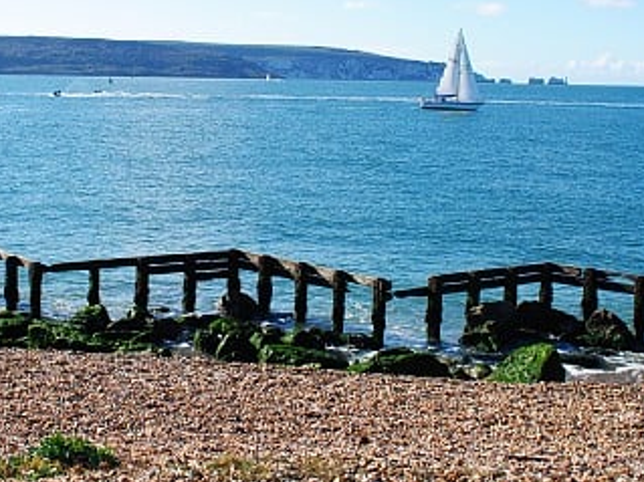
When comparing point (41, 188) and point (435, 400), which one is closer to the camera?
point (435, 400)

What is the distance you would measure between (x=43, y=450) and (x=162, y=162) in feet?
211

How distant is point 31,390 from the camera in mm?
17252

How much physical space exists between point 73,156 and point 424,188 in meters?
26.6

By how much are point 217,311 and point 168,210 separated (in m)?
21.1

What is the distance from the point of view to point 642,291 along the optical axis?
2802cm

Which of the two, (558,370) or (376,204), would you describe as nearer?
(558,370)

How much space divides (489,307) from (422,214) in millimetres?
23871

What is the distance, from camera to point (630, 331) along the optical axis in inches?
1096

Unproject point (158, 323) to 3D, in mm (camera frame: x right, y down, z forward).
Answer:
(-3358, 1695, 25815)

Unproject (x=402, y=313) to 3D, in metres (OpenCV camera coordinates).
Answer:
(1.91, 1.73, 30.78)

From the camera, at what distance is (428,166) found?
76602 mm

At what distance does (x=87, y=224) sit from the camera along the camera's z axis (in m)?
46.0

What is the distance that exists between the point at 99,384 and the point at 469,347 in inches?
429

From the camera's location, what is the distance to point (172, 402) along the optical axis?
16.8m

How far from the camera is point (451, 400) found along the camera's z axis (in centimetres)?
1769

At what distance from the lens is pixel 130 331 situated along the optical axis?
25421 mm

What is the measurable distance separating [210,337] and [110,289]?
916cm

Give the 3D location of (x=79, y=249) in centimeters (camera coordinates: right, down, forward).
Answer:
(-784, 28, 4043)

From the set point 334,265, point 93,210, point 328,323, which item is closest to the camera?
point 328,323

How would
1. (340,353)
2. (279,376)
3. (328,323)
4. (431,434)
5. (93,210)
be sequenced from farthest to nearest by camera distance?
(93,210) → (328,323) → (340,353) → (279,376) → (431,434)

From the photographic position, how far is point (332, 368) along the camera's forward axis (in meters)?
22.4

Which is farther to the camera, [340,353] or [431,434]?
[340,353]
